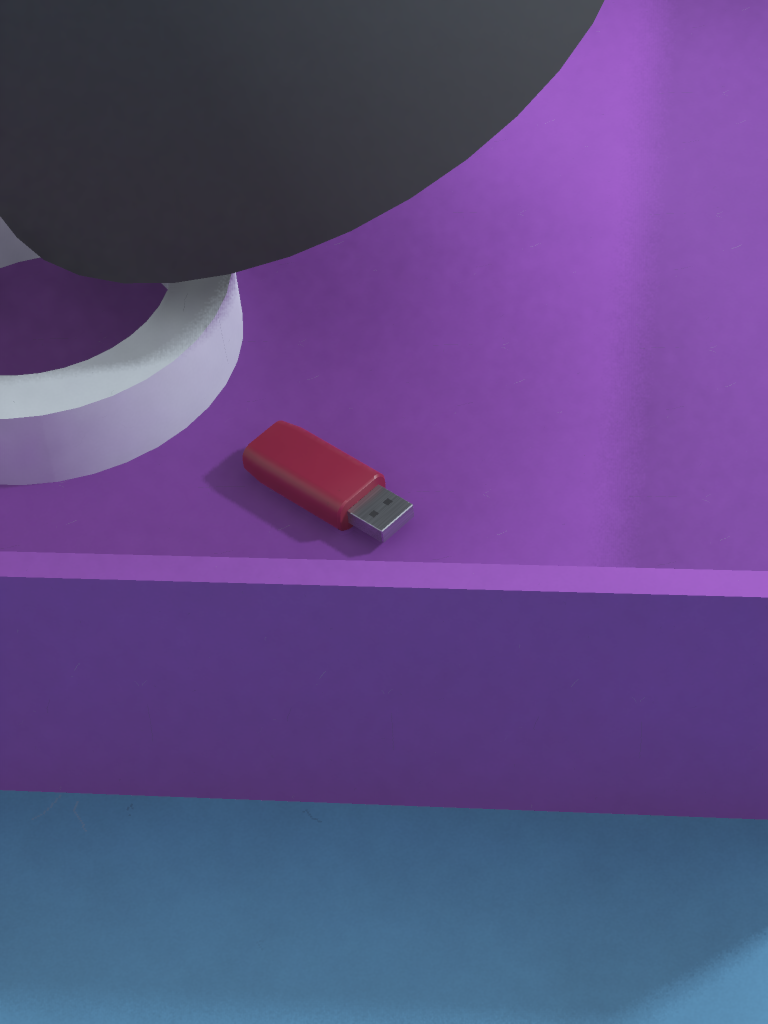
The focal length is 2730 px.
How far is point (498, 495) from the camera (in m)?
0.696
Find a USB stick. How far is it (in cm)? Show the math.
Pixel: (325, 481)
Opposite edges: (311, 512), (346, 453)
Size in pixels = sqrt((346 - 311)^2 + (512 - 453)^2) = 69 px
Physical size: about 1.8 cm
Depth = focal length * physical size / size in pixels = 2730 * 1.8 / 69 = 71.2 cm
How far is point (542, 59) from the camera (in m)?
0.678
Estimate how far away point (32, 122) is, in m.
0.661
